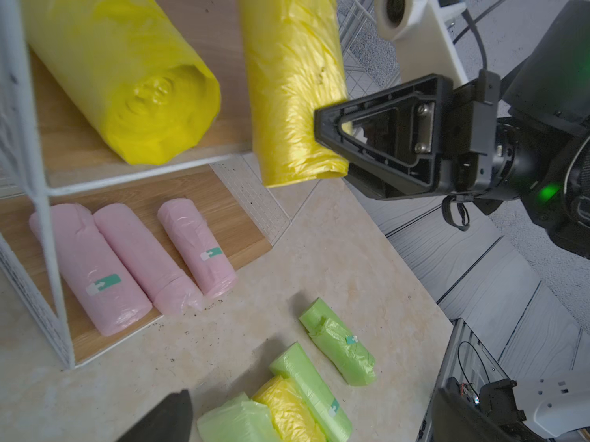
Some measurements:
Question: Sliding the camera sideways to get the pink roll at (183, 222) out of the shot quickest, which way should it move, left or right?
a: left
b: right
Answer: b

Question: A person stands across from the camera looking straight at it. To that person, is the green roll at (294, 366) on the left or right side of the pink roll at (183, 222)?
a: right
b: left
Answer: b

